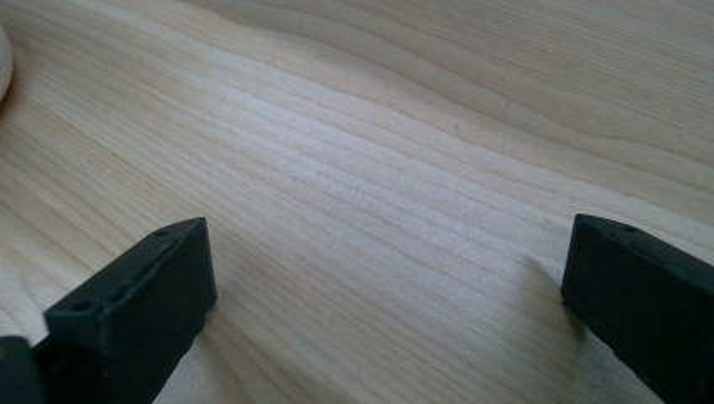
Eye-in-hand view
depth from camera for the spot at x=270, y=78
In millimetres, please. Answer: 132 mm
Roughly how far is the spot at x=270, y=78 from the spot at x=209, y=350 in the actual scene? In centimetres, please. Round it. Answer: 9 cm
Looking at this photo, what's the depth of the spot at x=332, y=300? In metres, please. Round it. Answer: 0.10 m
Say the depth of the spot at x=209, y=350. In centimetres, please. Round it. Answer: 9 cm
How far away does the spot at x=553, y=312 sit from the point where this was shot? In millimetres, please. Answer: 95 mm
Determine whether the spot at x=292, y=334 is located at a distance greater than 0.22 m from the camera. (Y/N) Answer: N
